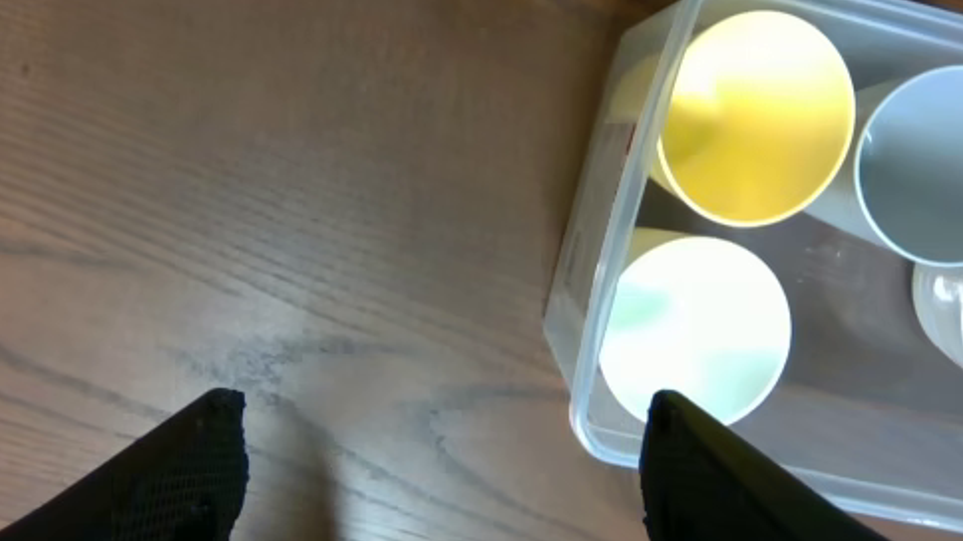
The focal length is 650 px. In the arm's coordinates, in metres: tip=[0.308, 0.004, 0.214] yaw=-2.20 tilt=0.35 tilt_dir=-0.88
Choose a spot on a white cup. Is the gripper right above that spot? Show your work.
White cup: at (940, 187)
Spot straight below the gripper: (391, 211)
Offset right in the picture ≈ 0.232 m
Offset up in the picture ≈ 0.018 m
Picture right, in the arm's axes = (cos(yaw), sin(yaw)) = (cos(-2.20), sin(-2.20)) = (-0.589, -0.808)
Picture up, in the arm's axes = (-sin(yaw), cos(yaw)) = (0.808, -0.589)
Move = offset right * picture right + offset up * picture up = 0.232 * (-0.589, -0.808) + 0.018 * (0.808, -0.589) = (-0.122, -0.198) m
Target = tip + move = (0.308, 0.004) + (-0.122, -0.198) = (0.186, -0.194) m
Length of the move = sqrt((-0.122)^2 + (-0.198)^2) = 0.233 m
Lined up (within 0.02 m)? 0.233 >= 0.02, so no
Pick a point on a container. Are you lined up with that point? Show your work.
Container: at (874, 422)
Spot straight below the gripper: (391, 211)
Offset right in the picture ≈ 0.267 m
Offset up in the picture ≈ -0.119 m
Picture right, in the arm's axes = (cos(yaw), sin(yaw)) = (cos(-2.20), sin(-2.20)) = (-0.589, -0.808)
Picture up, in the arm's axes = (-sin(yaw), cos(yaw)) = (0.808, -0.589)
Move = offset right * picture right + offset up * picture up = 0.267 * (-0.589, -0.808) + (-0.119) * (0.808, -0.589) = (-0.253, -0.146) m
Target = tip + move = (0.308, 0.004) + (-0.253, -0.146) = (0.055, -0.142) m
Length of the move = sqrt((-0.253)^2 + (-0.146)^2) = 0.292 m
Lined up (within 0.02 m)? 0.292 >= 0.02, so no
